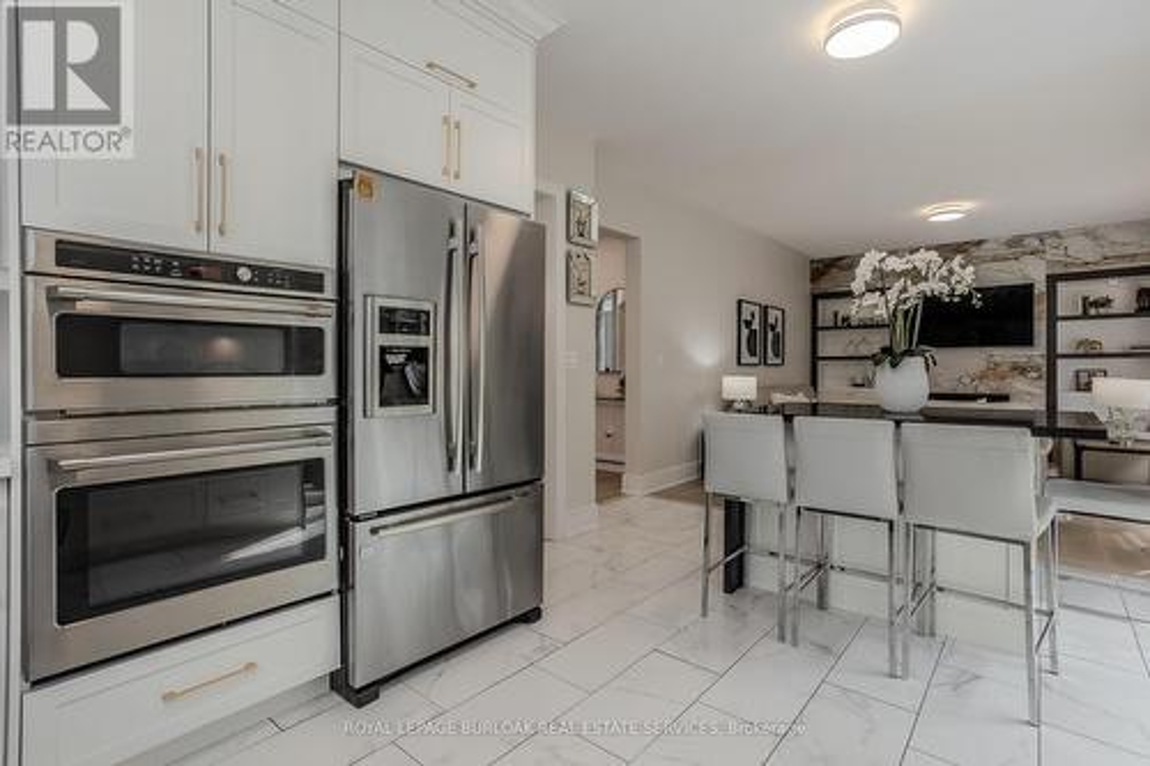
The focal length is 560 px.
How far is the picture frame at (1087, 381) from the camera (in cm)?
650.0
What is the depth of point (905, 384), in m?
2.615
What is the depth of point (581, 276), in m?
3.908
